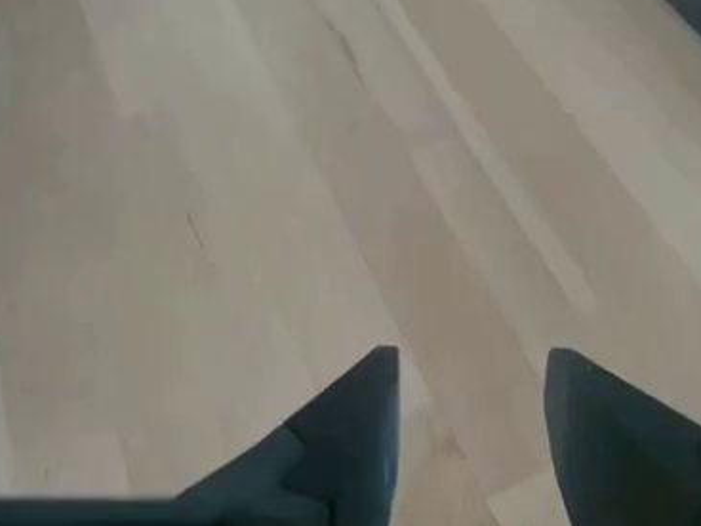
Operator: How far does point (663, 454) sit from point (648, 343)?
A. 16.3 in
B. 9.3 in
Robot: B.
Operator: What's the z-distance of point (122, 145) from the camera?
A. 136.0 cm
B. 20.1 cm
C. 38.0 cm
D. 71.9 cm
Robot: C.
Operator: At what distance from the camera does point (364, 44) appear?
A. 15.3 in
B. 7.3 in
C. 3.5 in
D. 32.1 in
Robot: A.
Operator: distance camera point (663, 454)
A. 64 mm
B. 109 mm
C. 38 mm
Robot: A.
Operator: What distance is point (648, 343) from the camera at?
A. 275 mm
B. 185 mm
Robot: A.
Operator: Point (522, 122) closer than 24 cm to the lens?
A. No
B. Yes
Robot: A.
